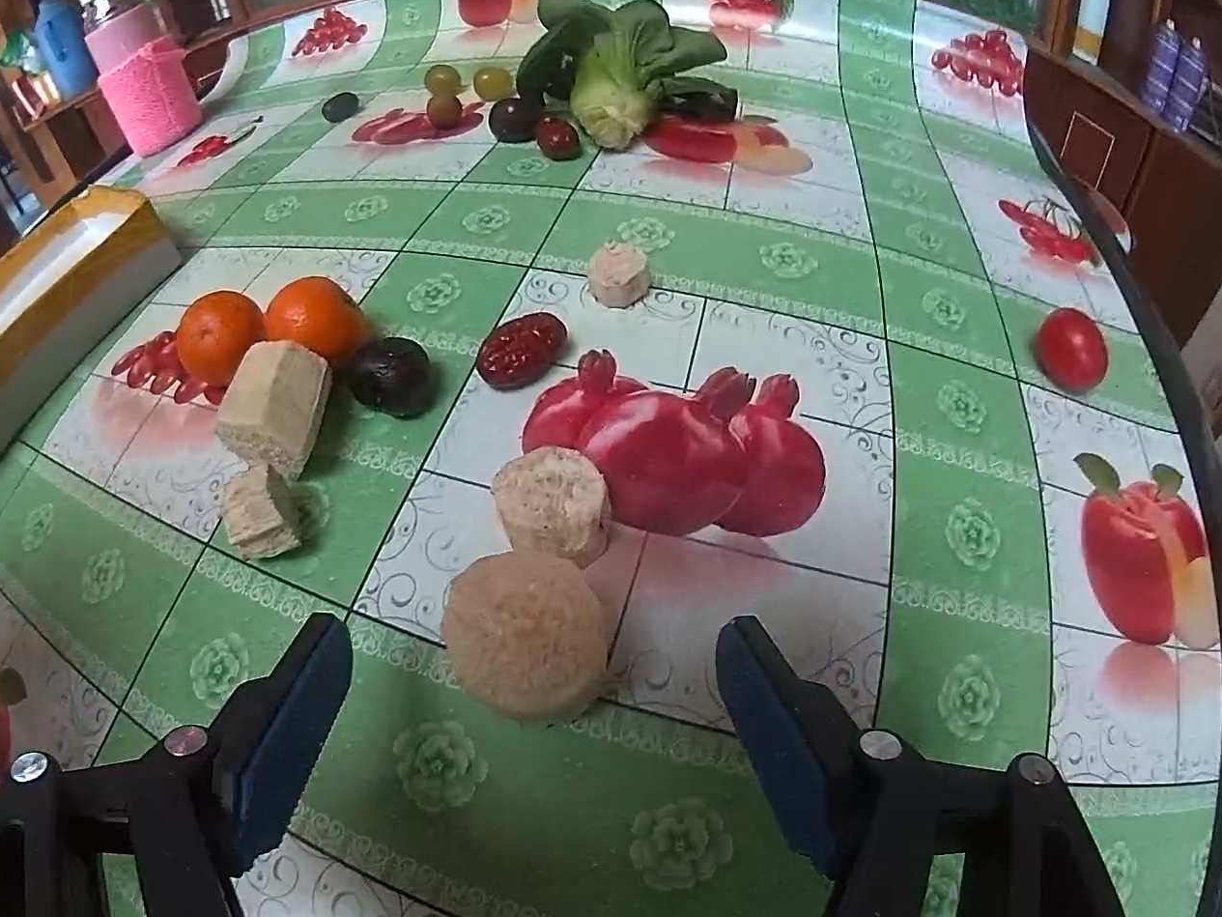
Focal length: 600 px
Operator: Taking the orange @ (223, 323) as reference, does the round tan chunk @ (524, 632) lie to the right or left of it in the picture?
Robot: right
Operator: Imagine the robot picked up the round tan chunk @ (524, 632) and placed it at the orange @ (223, 323). Would it have moved the object closer to the camera or farther from the camera?
Robot: farther
Operator: Moving the round tan chunk @ (524, 632) toward the orange @ (223, 323): up or down, as seen in the picture?
Robot: up
Operator: Does the round tan chunk @ (524, 632) measure under 0.6 inches across?
Robot: no
